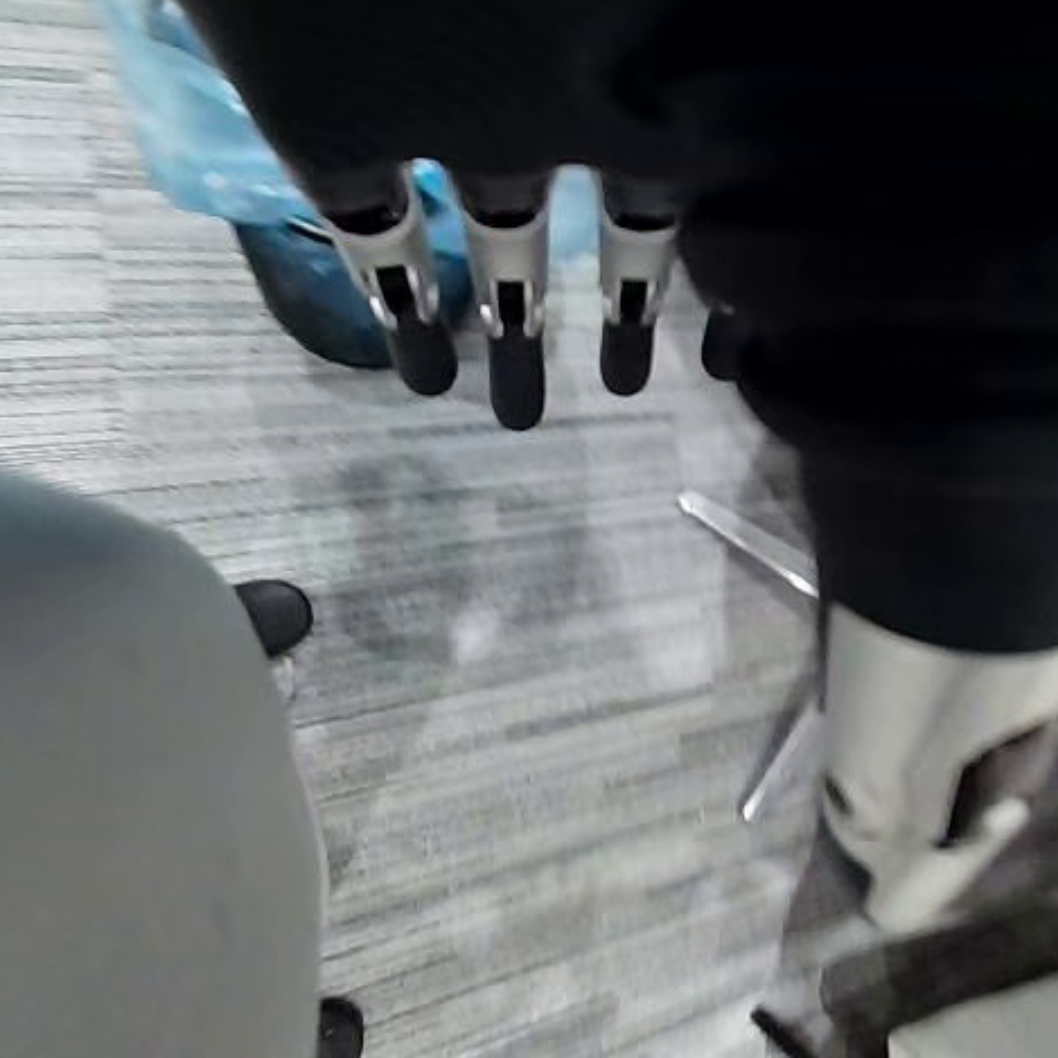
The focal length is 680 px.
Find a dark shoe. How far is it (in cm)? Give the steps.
Location: (278, 607)
Opposite edges: (264, 579), (296, 644)
Span in pixels = sqrt((296 - 264)^2 + (644 - 579)^2) = 72 px
Actual span ≈ 5.6 cm
Distance from the camera = focal length * actual span / span in pixels = 680 * 5.6 / 72 = 52.9 cm
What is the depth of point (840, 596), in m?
0.056
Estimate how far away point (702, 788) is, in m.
0.669
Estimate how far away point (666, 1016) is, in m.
0.636
